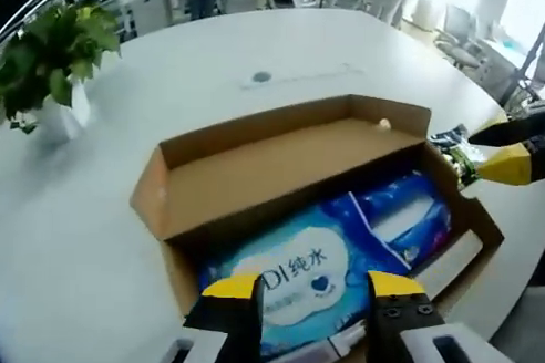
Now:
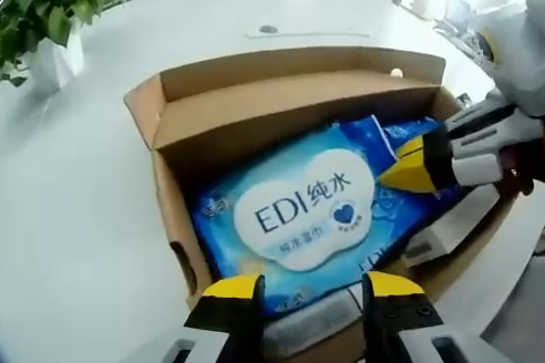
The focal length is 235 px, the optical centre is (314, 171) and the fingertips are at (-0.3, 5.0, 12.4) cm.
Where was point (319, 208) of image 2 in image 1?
[298, 278]
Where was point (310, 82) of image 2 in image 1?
[302, 144]
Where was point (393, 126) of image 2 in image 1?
[376, 192]
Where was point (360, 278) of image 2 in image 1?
[337, 330]
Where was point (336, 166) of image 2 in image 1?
[314, 243]
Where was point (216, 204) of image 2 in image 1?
[214, 272]
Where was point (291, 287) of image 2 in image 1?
[275, 337]
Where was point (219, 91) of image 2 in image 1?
[217, 156]
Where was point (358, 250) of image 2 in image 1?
[332, 312]
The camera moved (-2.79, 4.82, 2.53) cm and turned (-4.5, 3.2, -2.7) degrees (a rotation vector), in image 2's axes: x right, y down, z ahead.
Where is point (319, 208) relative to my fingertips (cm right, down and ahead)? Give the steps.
Same point in image 1: (298, 278)
Lens distortion: too large to triangulate
Depth by eye ~ 17.0 cm
Right of the camera = (x - centre x) * depth / focal length = (319 - 314) * 17.0 / 235 = 0.4 cm
Down from the camera = (y - centre y) * depth / focal length = (208 - 171) * 17.0 / 235 = 2.7 cm
From the fingertips = (right, down, depth) - fingertips = (0.4, 2.7, 17.0) - (-0.3, 5.0, 12.4) = (0.7, -2.3, 4.6) cm
Between the fingers? no
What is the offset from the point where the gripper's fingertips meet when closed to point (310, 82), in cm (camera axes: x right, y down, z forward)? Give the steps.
Same point in image 1: (302, 144)
Lens distortion: too large to triangulate
Depth by eye ~ 24.5 cm
Right of the camera ~ -0.4 cm
Down from the camera ~ -9.8 cm
From the fingertips = (right, down, depth) - fingertips = (-0.4, -9.8, 24.5) - (-0.3, 5.0, 12.4) = (-0.1, -14.8, 12.1) cm
Between the fingers? no
